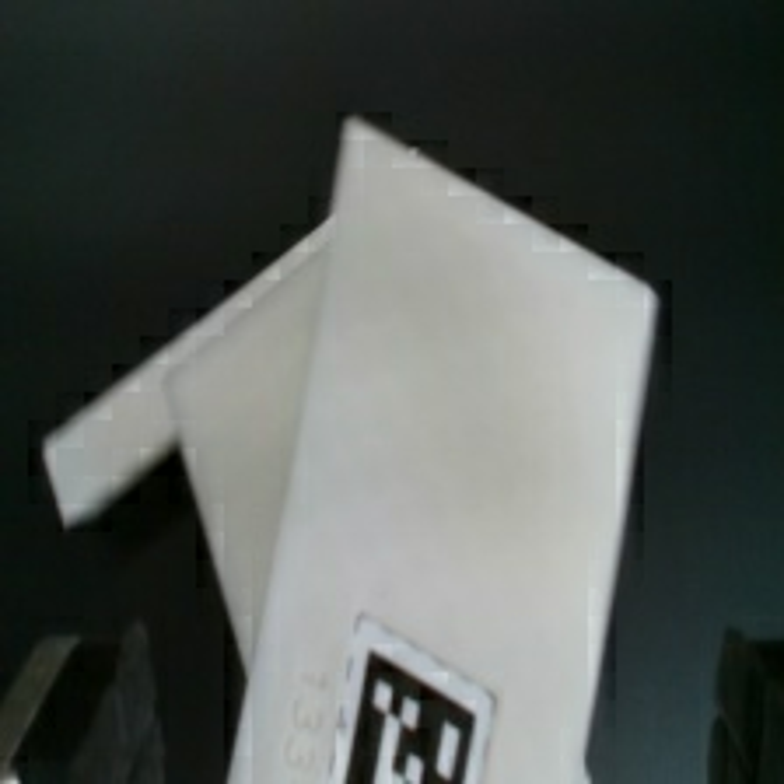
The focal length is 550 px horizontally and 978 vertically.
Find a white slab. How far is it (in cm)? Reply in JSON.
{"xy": [460, 470], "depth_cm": 9.8}
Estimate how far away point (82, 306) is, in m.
0.246
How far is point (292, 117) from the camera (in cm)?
25.3
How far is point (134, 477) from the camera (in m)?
0.225
